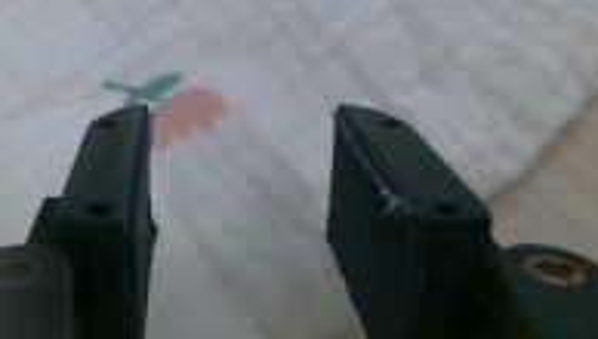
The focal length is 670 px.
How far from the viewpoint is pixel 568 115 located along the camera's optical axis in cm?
14.2

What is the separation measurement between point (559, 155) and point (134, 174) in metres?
0.091

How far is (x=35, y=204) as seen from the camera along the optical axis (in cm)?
12.9

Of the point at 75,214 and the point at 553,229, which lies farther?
the point at 553,229

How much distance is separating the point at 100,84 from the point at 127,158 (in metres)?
0.064

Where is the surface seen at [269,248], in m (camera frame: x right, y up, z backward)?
(-0.006, -0.015, -0.129)

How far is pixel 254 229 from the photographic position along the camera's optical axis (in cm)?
13.0

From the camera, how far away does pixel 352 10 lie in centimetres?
15.0

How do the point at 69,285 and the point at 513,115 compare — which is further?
the point at 513,115

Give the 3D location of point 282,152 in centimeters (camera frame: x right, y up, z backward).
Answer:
(-0.4, 0.3, -13.7)

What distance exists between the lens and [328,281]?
5.01 inches

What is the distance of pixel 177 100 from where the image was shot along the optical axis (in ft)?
0.460

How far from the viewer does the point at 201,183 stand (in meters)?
0.133

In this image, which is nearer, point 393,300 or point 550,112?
point 393,300

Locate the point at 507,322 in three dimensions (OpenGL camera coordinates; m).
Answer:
(0.019, -0.014, -0.068)

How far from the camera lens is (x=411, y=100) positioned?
14.2 cm

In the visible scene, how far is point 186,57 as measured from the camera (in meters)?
0.144

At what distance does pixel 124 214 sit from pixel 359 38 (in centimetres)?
8.9

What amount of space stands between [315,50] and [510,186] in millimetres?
47

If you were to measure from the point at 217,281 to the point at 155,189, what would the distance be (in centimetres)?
2.2
